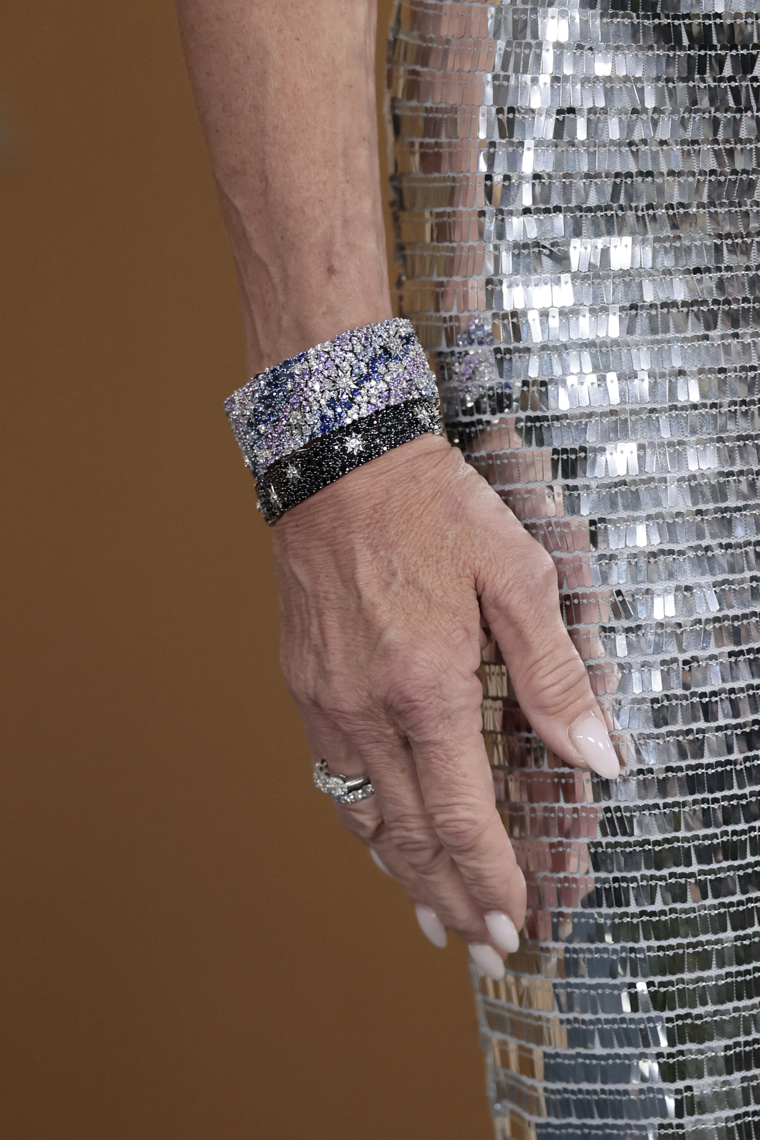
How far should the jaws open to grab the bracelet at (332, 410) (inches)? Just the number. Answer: 1.5
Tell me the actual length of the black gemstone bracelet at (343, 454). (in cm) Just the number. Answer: 6.2
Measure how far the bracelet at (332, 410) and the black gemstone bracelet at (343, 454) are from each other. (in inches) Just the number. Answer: 0.5
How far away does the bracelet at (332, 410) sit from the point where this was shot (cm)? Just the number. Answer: 60.9
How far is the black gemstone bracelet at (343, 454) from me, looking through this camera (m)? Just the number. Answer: 0.610
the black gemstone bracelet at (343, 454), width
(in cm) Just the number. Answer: 1.3
